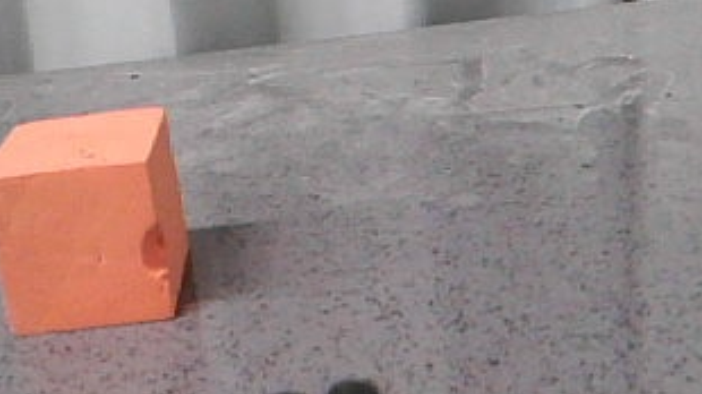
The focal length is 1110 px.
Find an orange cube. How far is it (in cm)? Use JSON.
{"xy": [80, 189], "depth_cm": 38.5}
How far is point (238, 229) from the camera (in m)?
0.47
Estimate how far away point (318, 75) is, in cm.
66.7
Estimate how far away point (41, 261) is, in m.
0.39
